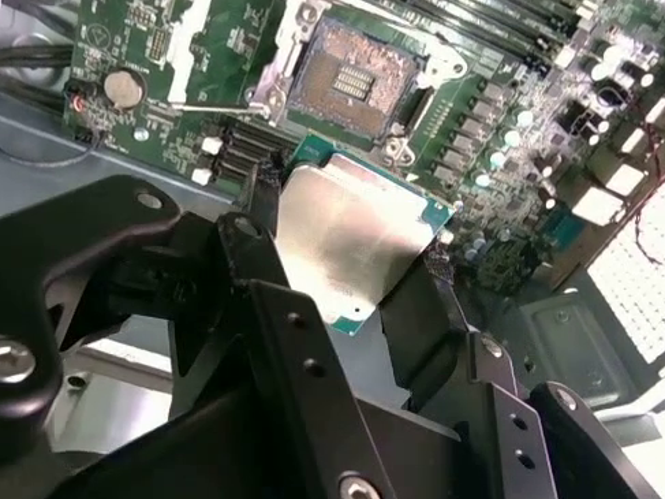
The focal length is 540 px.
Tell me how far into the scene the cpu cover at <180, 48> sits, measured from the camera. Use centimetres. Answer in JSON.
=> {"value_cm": 23}
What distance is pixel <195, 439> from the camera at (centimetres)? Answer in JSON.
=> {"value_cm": 7}
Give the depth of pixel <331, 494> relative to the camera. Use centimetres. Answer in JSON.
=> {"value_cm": 6}
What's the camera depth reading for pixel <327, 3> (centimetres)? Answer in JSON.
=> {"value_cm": 27}
